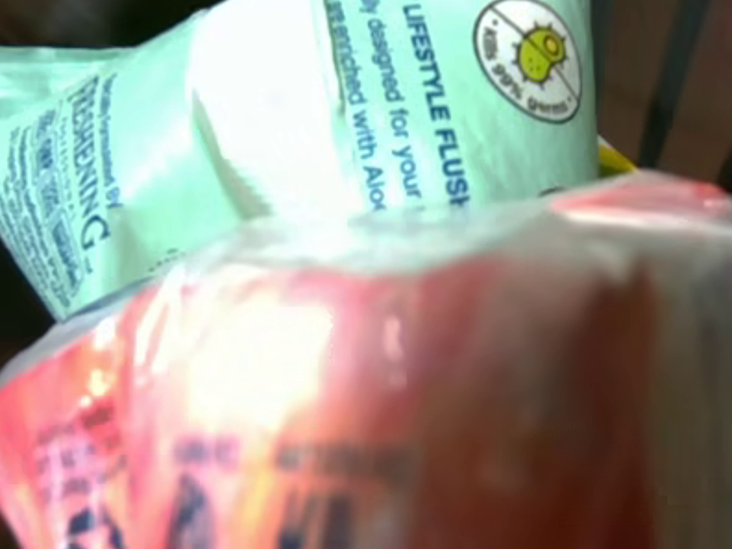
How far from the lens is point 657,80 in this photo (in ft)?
0.750

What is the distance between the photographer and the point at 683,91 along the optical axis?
225 mm

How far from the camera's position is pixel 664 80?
22.7 centimetres

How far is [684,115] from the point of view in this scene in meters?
0.232

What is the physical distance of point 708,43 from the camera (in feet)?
0.664
